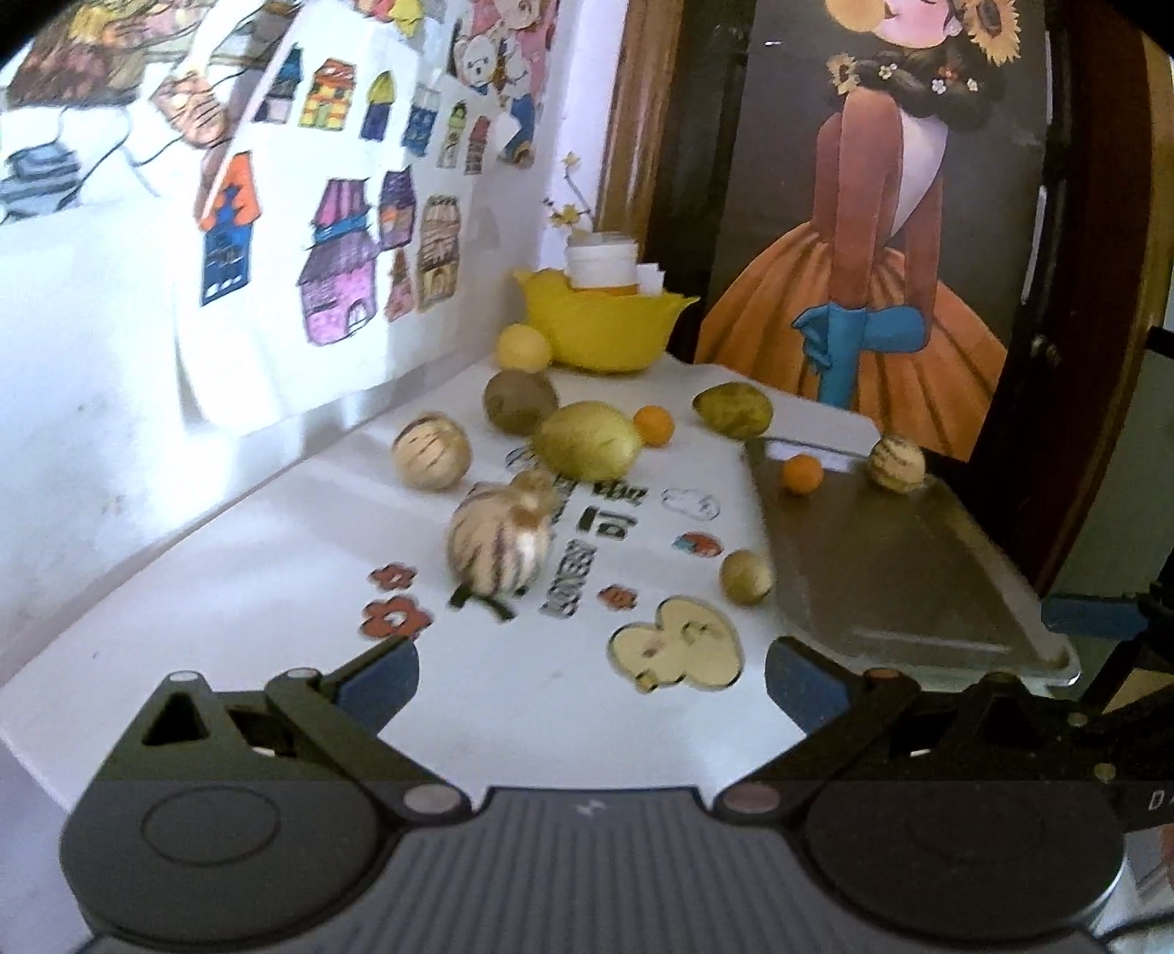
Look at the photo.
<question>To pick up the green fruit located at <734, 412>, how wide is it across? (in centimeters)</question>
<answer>5.4</answer>
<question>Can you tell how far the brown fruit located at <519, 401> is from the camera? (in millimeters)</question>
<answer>399</answer>
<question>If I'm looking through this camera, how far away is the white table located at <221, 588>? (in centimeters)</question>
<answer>20.7</answer>
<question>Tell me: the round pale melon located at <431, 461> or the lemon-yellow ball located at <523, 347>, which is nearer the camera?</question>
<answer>round pale melon</answer>
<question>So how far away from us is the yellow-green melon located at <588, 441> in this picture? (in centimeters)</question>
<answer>34.0</answer>
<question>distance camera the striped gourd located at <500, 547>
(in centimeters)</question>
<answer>23.0</answer>
